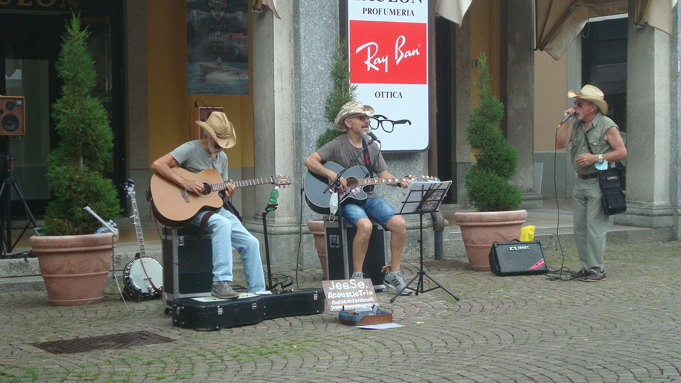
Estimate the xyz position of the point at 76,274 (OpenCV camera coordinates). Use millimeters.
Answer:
(-2383, 748, 7281)

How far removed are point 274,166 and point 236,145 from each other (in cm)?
365

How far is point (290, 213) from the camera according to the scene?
9127 mm

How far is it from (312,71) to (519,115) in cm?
598

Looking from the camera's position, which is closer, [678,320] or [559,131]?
[678,320]

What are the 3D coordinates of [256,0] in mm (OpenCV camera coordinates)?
(-949, -2149, 9087)

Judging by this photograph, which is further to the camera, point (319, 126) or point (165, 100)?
point (165, 100)

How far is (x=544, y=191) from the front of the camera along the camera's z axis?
1761cm

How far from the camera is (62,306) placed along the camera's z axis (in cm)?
731

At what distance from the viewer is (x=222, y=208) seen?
6971 mm

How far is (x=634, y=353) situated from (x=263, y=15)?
224 inches

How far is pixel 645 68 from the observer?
37.1 ft

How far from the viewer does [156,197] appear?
21.6ft

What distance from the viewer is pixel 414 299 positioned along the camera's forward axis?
7362 millimetres

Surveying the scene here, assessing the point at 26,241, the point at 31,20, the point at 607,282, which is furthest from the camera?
the point at 31,20

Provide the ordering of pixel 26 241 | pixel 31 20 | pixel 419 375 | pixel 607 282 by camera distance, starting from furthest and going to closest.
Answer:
pixel 31 20 > pixel 26 241 > pixel 607 282 > pixel 419 375

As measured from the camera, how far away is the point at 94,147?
7.55 metres

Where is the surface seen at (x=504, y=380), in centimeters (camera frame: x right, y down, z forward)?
(94, 109, 465)

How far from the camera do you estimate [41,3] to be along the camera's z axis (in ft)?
38.4

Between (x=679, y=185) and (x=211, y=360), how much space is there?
836 centimetres

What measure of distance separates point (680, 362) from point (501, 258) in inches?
147

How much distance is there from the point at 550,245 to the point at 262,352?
20.2ft

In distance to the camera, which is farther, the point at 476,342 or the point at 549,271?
the point at 549,271
